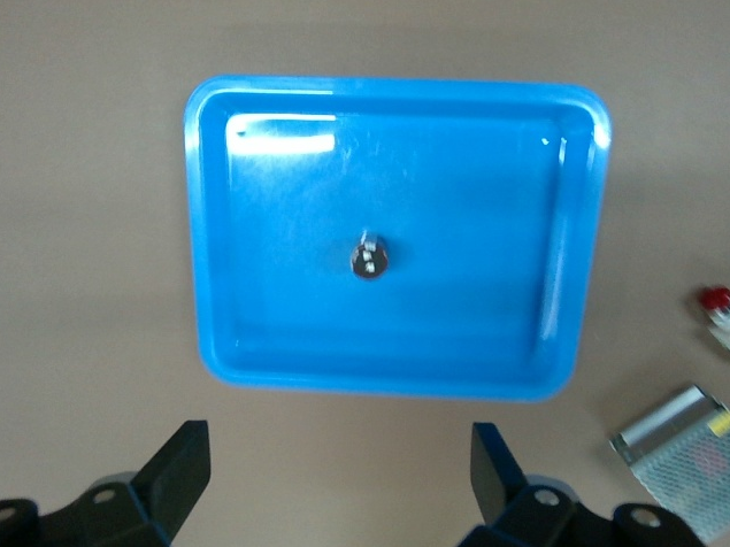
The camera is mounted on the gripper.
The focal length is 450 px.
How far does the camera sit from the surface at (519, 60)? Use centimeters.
35.5 cm
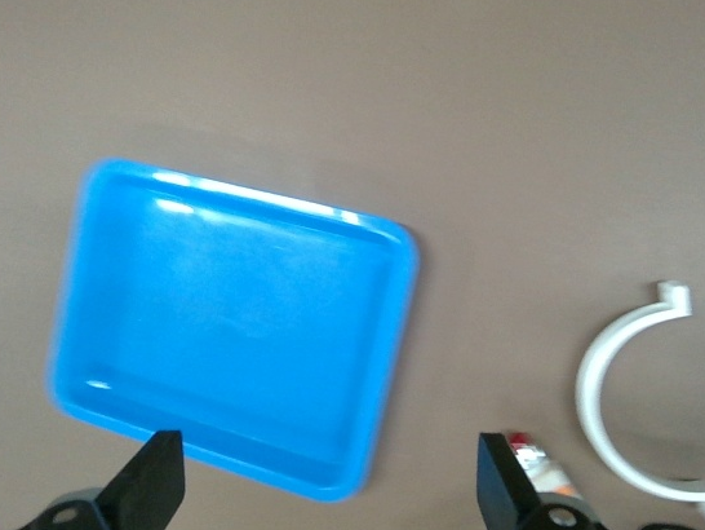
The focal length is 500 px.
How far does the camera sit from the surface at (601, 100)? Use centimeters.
42.3 cm
